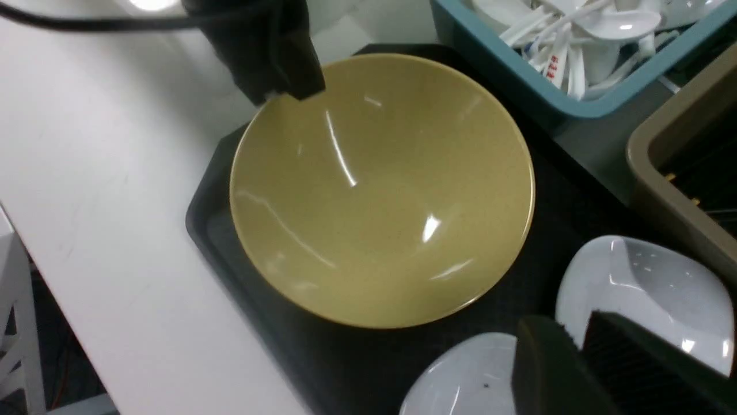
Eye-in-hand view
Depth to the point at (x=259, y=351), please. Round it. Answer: 16 in.
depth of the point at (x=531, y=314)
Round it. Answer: 17 in.
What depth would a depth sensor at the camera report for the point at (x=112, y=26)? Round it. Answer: 21 in.
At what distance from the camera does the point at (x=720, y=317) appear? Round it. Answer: 15 in.
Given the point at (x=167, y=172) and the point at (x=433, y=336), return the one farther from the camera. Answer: The point at (x=167, y=172).
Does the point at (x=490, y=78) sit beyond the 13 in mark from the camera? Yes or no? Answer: Yes.
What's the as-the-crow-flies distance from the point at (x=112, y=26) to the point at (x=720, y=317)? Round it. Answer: 24 in.
